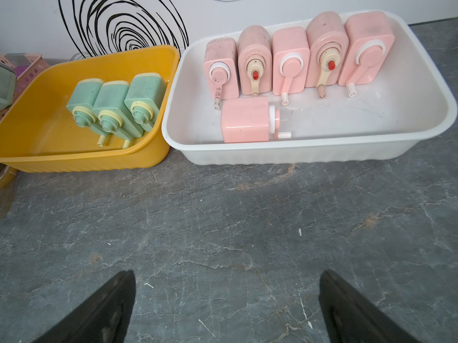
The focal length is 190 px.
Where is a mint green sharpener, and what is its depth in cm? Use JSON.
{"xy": [146, 89], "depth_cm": 31.3}
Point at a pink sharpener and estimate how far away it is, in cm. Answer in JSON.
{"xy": [221, 50], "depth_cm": 32.2}
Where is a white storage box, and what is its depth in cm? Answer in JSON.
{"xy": [402, 109], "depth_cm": 27.5}
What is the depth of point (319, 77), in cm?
30.8
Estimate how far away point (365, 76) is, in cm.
31.0
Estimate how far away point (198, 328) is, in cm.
21.9
